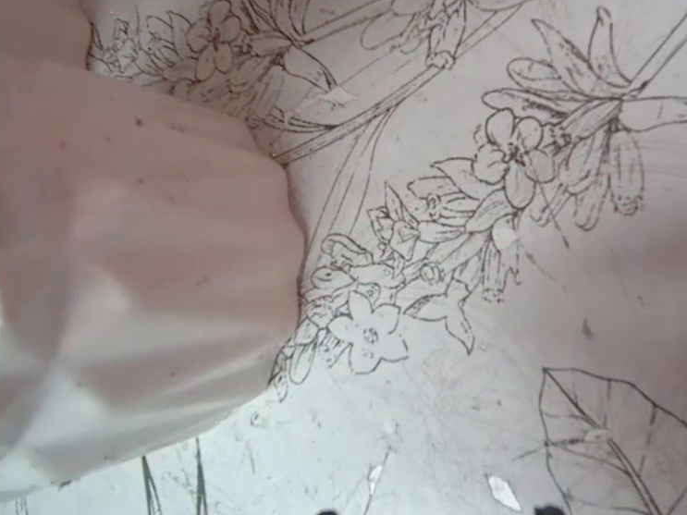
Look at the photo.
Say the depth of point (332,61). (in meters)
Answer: 0.172 m
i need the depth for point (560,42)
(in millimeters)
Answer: 138 mm
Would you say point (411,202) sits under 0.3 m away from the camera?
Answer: yep
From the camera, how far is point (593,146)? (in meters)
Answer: 0.135 m
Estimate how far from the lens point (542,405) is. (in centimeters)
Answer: 14.2 cm
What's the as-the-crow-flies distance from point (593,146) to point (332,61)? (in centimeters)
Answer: 7.6 cm
